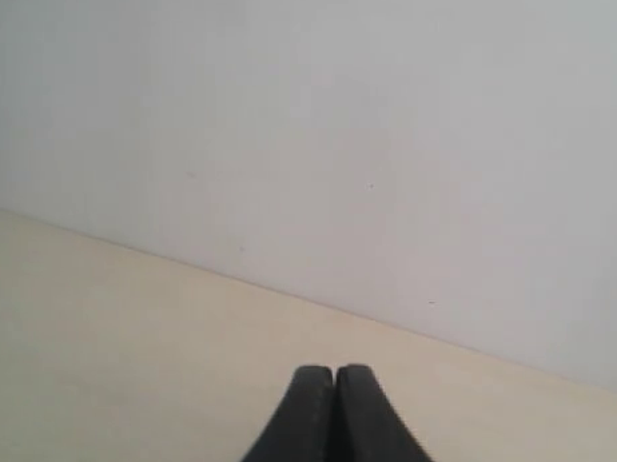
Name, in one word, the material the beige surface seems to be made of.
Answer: Wood
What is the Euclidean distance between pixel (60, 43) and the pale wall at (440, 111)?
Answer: ~0.470 m.
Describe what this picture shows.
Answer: Two dark gripper fingers point toward an empty beige surface that meets a plain pale wall.
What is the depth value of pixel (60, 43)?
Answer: ~0.817 m.
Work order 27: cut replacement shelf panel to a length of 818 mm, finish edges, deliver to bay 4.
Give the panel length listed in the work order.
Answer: 818 mm
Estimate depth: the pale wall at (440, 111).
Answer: ~0.675 m.
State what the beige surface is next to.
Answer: A pale wall
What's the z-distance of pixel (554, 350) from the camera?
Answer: ~0.716 m.
